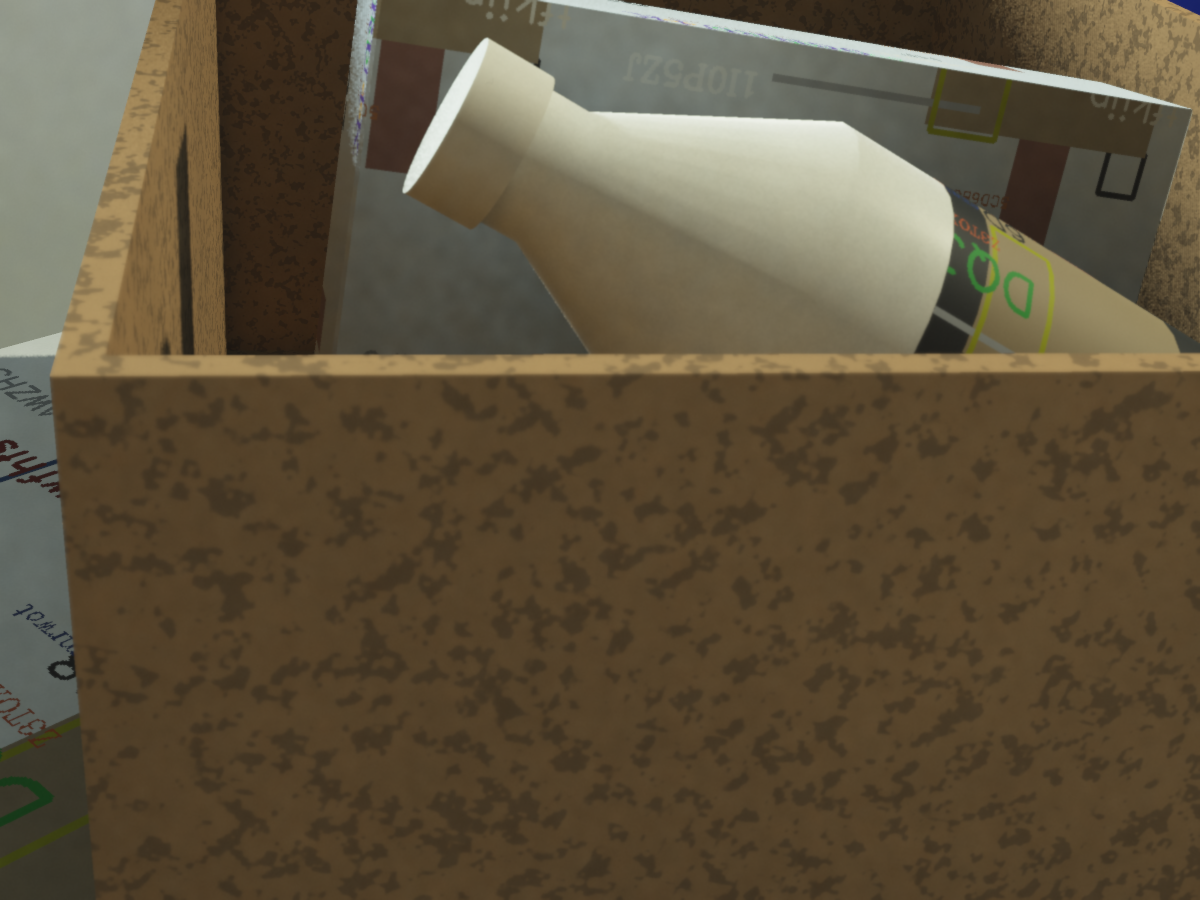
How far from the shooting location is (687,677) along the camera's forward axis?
215 millimetres

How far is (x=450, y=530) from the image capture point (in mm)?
198

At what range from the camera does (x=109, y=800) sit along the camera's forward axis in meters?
0.208

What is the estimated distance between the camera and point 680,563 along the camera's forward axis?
0.676 feet

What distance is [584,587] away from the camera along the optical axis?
205 millimetres

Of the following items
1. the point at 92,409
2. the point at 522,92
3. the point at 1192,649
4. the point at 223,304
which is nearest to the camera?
the point at 92,409

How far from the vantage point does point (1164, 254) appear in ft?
1.391

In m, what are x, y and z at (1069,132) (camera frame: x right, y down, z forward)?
(0.104, -0.070, 0.355)

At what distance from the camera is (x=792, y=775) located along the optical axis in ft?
0.743

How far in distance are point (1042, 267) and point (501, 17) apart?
0.117 meters

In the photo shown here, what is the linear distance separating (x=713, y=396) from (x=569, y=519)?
24mm

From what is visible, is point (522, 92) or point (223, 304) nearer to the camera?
point (522, 92)

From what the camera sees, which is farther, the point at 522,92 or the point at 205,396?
the point at 522,92

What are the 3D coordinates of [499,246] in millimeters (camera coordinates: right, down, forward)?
(-21, -43, 335)

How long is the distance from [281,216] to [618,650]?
38.4 centimetres

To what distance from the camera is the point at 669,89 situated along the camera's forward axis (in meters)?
0.331

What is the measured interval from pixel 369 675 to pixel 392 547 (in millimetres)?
19

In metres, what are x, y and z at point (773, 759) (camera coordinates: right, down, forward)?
(0.024, 0.043, 0.224)

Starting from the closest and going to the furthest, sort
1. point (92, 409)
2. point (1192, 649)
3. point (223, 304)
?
point (92, 409), point (1192, 649), point (223, 304)

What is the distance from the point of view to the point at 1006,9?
514 mm

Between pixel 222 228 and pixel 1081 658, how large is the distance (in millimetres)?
400

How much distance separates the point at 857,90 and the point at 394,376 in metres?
0.186

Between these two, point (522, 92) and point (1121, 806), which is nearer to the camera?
point (1121, 806)
